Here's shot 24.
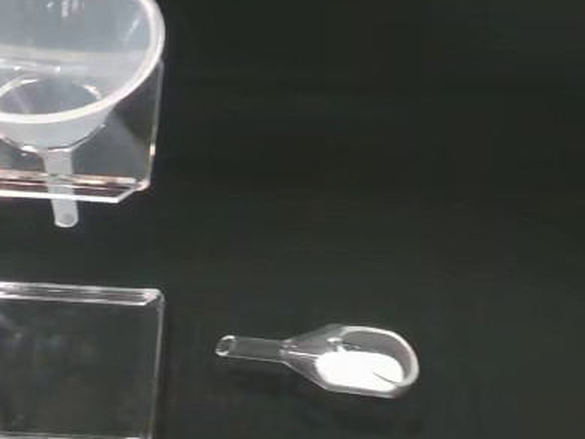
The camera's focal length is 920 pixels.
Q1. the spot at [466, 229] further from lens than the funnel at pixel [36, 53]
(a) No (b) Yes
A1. (b)

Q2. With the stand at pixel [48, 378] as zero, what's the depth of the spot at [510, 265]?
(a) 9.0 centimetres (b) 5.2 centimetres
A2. (a)

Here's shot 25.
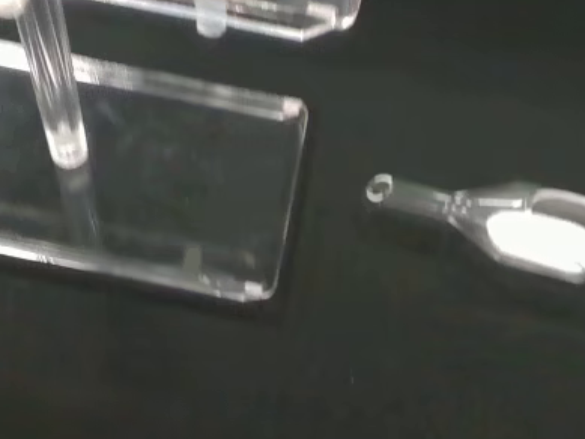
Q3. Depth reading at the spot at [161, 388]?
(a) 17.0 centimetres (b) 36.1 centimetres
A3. (b)

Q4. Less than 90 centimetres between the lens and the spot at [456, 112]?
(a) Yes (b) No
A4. (a)

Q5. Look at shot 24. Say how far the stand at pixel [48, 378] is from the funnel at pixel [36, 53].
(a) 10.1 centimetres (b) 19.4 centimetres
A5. (b)

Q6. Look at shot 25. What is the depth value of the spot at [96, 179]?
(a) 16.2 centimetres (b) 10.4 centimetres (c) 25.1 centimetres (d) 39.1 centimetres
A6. (d)

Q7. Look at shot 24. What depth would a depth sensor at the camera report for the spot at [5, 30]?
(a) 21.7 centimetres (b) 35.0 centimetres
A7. (b)

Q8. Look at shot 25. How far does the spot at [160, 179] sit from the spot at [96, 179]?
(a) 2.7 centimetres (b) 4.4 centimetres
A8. (a)

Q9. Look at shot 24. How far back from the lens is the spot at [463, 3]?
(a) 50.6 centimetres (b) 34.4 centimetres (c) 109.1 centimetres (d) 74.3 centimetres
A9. (d)

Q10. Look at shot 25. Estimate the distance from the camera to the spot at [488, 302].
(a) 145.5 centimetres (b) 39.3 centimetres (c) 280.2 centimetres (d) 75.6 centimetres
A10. (b)

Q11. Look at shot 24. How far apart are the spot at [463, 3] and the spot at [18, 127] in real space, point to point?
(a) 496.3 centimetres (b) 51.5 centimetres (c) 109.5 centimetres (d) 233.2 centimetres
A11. (b)

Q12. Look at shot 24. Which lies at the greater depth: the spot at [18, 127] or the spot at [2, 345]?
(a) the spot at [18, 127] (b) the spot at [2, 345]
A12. (b)

